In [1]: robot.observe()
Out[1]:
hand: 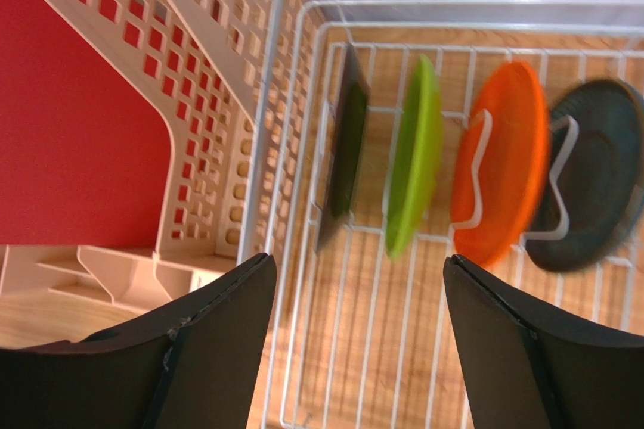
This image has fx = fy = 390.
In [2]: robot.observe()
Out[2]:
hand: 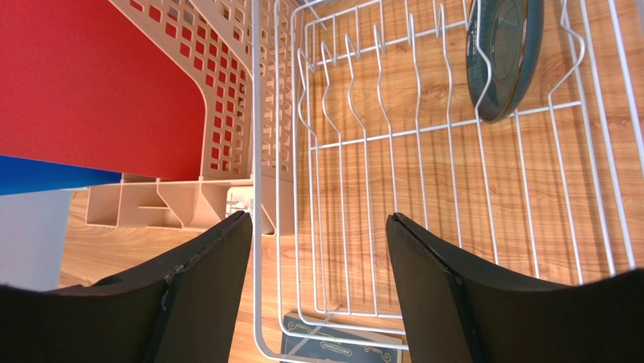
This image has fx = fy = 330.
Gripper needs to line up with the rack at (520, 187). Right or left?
right

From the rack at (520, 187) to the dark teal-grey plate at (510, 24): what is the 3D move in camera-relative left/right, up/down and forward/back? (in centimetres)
5.4 cm to the left, 12.3 cm up, 7.6 cm back

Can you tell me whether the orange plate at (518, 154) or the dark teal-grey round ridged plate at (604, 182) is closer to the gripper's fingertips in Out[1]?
the orange plate

